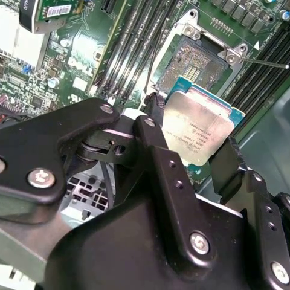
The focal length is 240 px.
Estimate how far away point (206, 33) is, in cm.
21.8
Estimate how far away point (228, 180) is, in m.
0.136
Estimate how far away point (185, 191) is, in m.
0.078
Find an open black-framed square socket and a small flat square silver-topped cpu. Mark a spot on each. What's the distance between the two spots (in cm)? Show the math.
Open black-framed square socket: at (191, 63), depth ≈ 23.4 cm
Small flat square silver-topped cpu: at (197, 133), depth ≈ 14.9 cm
Difference across the image ≈ 7.2 cm
Depth difference = 23.4 - 14.9 = 8.5 cm
Total distance = √(difference across the image² + depth difference²) = √(7.2² + 8.5²) = 11.1 cm
